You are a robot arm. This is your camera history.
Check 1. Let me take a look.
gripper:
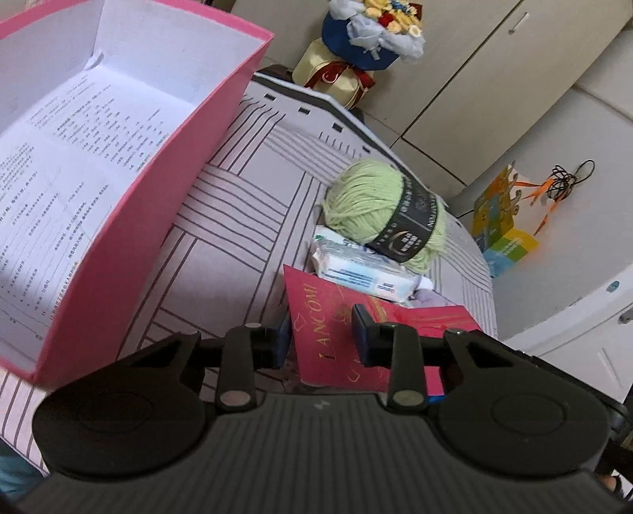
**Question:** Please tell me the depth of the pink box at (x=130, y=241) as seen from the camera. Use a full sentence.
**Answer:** The pink box at (x=130, y=241) is at a depth of 98 millimeters.

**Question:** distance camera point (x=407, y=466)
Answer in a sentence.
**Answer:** The distance from the camera to point (x=407, y=466) comes out to 40 millimeters.

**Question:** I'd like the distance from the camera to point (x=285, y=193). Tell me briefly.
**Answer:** The camera depth at point (x=285, y=193) is 277 millimeters.

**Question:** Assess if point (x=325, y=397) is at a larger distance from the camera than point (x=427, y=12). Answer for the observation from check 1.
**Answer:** No

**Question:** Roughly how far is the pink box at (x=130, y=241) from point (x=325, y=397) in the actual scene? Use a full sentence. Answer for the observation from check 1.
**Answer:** The estimated distance from point (x=325, y=397) to the pink box at (x=130, y=241) is 90 millimeters.

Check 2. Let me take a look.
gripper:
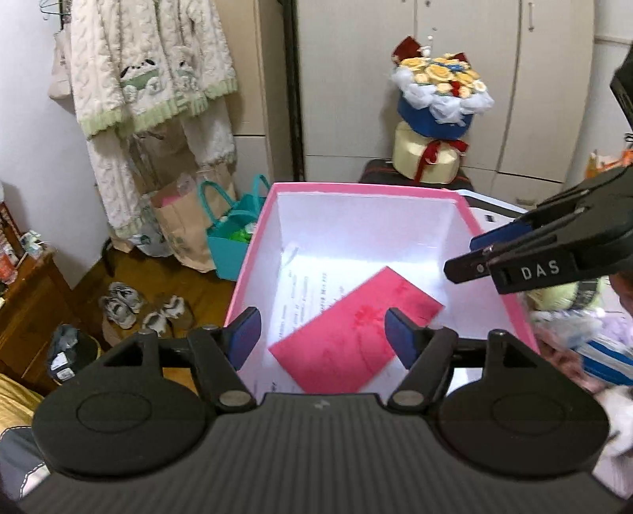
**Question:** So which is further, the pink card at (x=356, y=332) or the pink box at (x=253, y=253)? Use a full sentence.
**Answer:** Checking the pink card at (x=356, y=332) against the pink box at (x=253, y=253), the farther from the camera turns out to be the pink card.

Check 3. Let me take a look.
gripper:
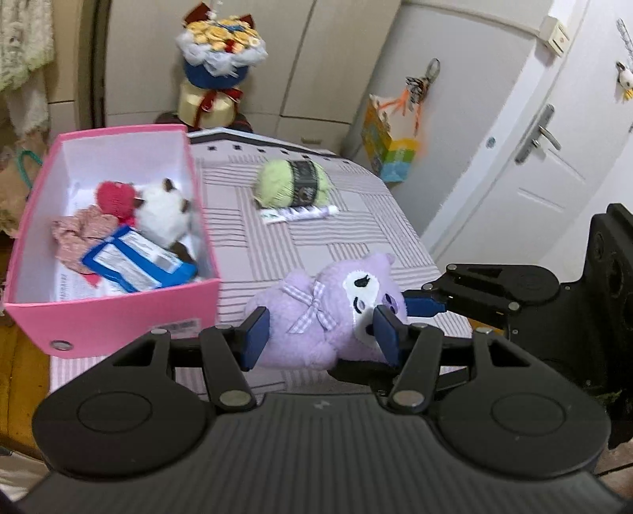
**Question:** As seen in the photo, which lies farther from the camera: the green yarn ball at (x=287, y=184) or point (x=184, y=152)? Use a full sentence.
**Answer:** For the green yarn ball at (x=287, y=184) versus point (x=184, y=152), the deeper object is the green yarn ball at (x=287, y=184).

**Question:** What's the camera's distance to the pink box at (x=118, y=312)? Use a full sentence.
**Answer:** The z-distance from the camera to the pink box at (x=118, y=312) is 197 millimeters.

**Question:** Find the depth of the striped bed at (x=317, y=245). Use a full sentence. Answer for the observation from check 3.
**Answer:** Judging by eye, the striped bed at (x=317, y=245) is 461 millimeters from the camera.

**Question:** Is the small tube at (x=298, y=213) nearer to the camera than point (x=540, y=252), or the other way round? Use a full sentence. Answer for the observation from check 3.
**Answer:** From the camera's viewpoint, the closer of point (x=540, y=252) and the small tube at (x=298, y=213) is the small tube at (x=298, y=213).

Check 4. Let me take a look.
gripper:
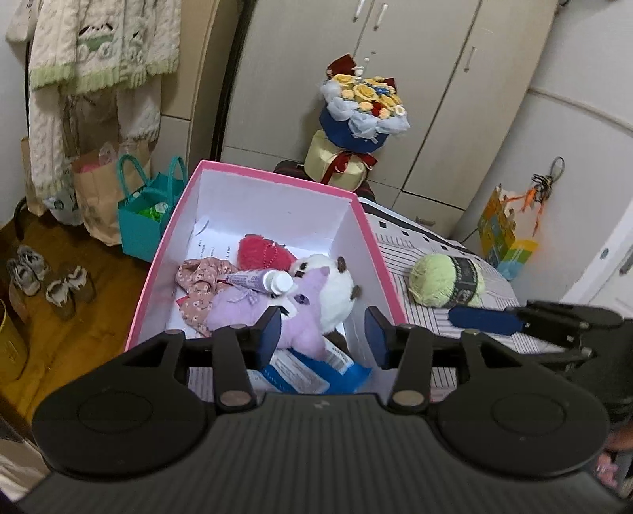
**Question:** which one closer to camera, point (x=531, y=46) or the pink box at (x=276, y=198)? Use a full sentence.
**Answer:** Of point (x=531, y=46) and the pink box at (x=276, y=198), the lower depth value goes to the pink box at (x=276, y=198).

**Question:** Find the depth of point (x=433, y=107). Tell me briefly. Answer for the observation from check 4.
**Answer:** Point (x=433, y=107) appears at a camera distance of 935 millimeters.

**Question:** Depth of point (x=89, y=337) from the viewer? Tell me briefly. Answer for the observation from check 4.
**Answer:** Point (x=89, y=337) is at a depth of 775 millimeters.

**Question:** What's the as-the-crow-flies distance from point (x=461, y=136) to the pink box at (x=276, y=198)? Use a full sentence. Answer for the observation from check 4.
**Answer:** The Euclidean distance from point (x=461, y=136) to the pink box at (x=276, y=198) measures 945 millimeters.

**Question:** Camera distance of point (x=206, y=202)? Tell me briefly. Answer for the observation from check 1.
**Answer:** The camera is separated from point (x=206, y=202) by 226 millimeters.

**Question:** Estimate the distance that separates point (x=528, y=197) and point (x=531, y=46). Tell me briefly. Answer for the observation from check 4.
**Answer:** The straight-line distance between point (x=528, y=197) and point (x=531, y=46) is 664 millimeters.

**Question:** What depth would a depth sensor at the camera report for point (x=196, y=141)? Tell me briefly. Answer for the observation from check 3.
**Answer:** The z-distance from the camera to point (x=196, y=141) is 570 millimeters.

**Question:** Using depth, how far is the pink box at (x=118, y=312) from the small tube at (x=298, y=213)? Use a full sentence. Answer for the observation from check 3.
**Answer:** In the real scene, the pink box at (x=118, y=312) and the small tube at (x=298, y=213) are separated by 325 millimeters, point to point.

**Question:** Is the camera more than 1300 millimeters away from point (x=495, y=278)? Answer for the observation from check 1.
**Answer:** No

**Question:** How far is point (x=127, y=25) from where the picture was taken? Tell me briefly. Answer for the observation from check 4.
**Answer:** Point (x=127, y=25) has a depth from the camera of 537 millimeters.

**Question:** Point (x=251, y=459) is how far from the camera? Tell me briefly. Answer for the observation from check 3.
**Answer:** Looking through the camera, point (x=251, y=459) is about 41 millimeters away.

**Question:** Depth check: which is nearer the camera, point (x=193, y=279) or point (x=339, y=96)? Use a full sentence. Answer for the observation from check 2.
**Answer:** For point (x=193, y=279) versus point (x=339, y=96), closer to the camera is point (x=339, y=96).

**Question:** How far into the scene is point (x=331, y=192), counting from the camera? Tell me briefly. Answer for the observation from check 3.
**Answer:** Along the camera's viewing axis, point (x=331, y=192) is 568 millimeters out.

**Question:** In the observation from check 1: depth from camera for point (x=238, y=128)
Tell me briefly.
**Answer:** Along the camera's viewing axis, point (x=238, y=128) is 293 millimeters out.

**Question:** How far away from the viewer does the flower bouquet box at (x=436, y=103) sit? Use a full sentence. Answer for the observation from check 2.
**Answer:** The camera sees the flower bouquet box at (x=436, y=103) at a depth of 575 millimeters.

